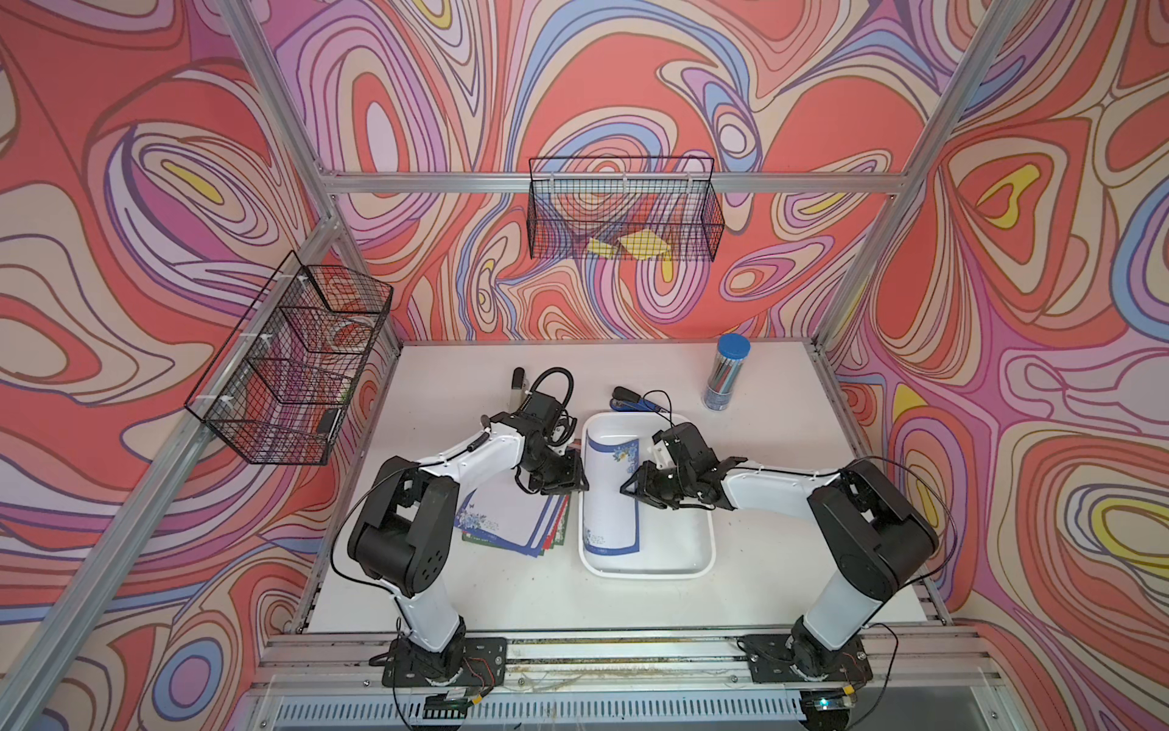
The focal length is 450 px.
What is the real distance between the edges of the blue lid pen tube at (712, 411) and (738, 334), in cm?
20.5
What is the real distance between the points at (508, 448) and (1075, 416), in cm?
78.2
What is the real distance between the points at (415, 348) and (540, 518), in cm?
63.4
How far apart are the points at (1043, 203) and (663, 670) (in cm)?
92.4
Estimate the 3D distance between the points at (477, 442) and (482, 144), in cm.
62.6
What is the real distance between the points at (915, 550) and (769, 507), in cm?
16.8
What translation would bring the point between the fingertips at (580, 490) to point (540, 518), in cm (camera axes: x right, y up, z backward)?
-8.2, -6.1, -1.5
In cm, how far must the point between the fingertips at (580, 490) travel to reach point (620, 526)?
10.3
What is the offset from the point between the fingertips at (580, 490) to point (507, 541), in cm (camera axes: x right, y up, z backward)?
-14.3, -9.5, 1.7
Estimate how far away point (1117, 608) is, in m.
0.563
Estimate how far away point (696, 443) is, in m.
0.753
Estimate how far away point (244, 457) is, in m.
0.679
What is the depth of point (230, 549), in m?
0.701
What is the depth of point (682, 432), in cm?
75.1
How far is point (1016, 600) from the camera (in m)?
0.699
